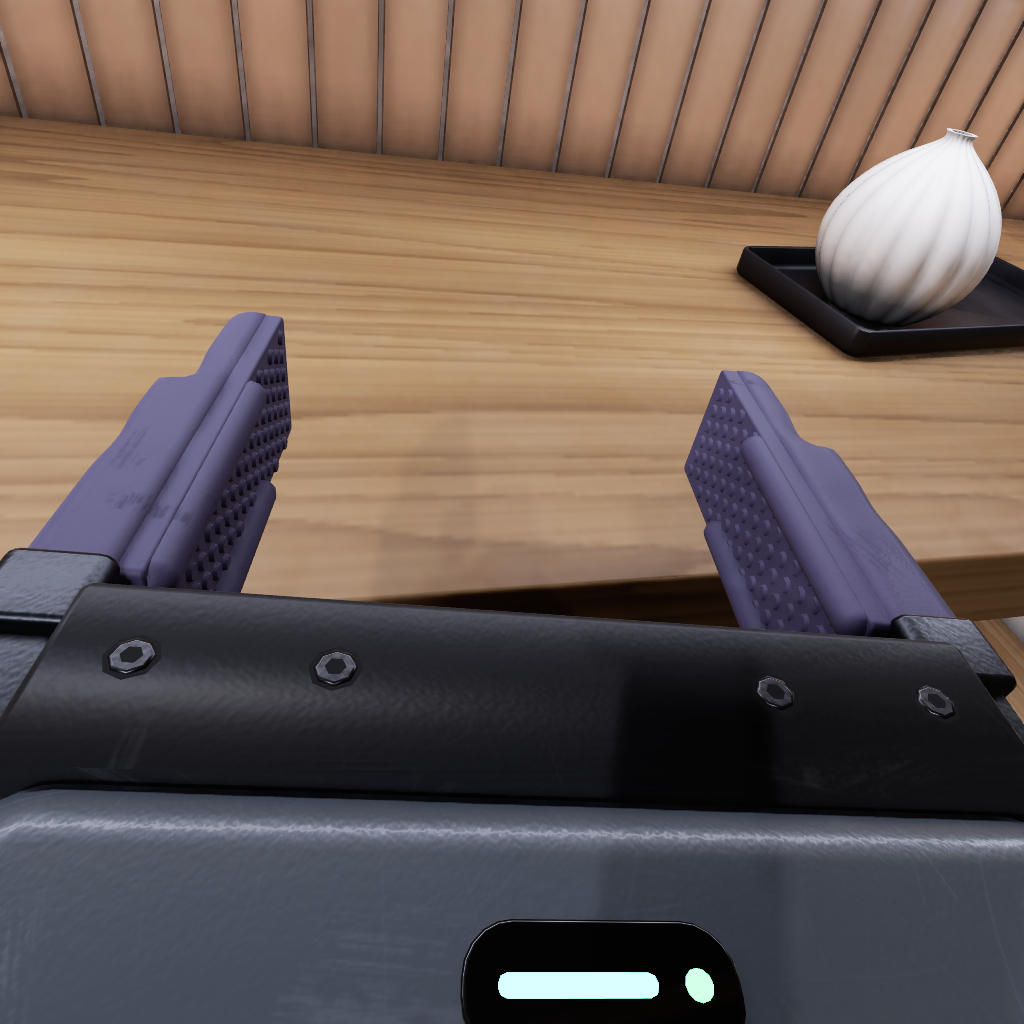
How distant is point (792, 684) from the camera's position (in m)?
0.068

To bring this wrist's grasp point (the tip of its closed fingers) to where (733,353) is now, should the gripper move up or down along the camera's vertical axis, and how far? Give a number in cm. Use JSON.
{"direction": "up", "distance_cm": 6.0}

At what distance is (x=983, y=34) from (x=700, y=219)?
1.038ft

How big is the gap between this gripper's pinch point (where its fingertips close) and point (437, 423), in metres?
0.120

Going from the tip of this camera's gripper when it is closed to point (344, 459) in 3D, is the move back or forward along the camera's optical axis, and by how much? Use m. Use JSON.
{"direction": "forward", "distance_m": 0.091}

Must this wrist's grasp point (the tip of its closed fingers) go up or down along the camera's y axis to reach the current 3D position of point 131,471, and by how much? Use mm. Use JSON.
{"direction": "down", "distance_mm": 20}

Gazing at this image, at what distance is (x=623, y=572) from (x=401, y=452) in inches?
3.73

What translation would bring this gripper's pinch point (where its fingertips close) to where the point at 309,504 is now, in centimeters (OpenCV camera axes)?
(-6.6, 2.3, 7.0)

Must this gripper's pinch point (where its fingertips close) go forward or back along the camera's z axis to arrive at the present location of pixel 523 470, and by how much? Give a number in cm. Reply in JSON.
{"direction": "forward", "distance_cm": 10.2}

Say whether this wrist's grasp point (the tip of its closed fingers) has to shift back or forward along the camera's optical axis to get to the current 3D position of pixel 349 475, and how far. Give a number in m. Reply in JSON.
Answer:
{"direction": "forward", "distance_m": 0.084}

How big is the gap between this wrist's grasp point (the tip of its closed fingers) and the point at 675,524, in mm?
115

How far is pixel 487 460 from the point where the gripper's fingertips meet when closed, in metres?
0.103

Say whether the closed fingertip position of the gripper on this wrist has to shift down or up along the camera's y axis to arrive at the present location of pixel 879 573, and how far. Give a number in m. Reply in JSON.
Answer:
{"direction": "down", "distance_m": 0.035}

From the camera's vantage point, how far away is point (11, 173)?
38.9 cm

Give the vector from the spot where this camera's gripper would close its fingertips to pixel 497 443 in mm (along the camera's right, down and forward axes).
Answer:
(-4, -1, 112)

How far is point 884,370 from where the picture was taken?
0.370 metres

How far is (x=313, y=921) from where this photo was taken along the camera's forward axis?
0.045 metres

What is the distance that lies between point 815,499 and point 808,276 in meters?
0.412

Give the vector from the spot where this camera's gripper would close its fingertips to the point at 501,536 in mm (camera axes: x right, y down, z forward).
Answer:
(-1, 34, 73)

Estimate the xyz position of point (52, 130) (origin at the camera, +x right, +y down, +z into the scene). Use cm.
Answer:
(-31.7, -26.3, 45.5)
